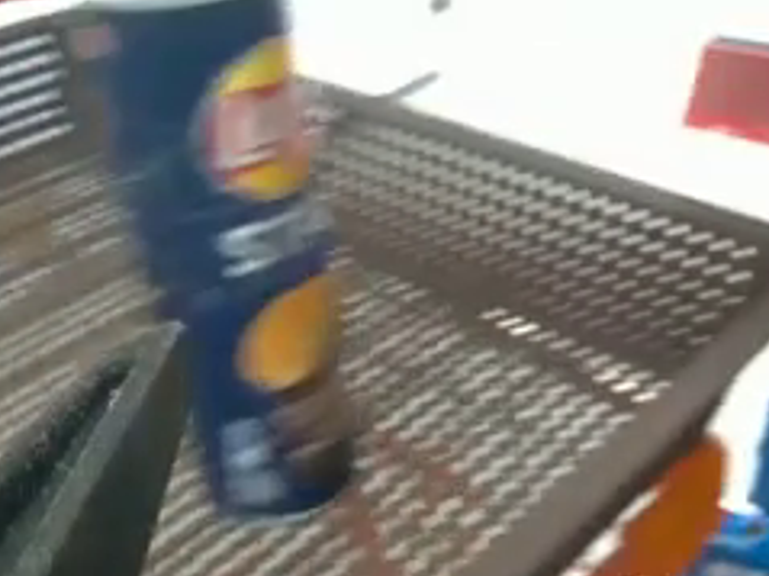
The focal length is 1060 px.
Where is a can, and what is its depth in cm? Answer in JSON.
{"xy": [210, 139], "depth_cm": 29.5}
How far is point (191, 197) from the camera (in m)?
0.305
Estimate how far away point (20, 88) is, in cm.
62.7
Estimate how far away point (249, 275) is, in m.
0.325
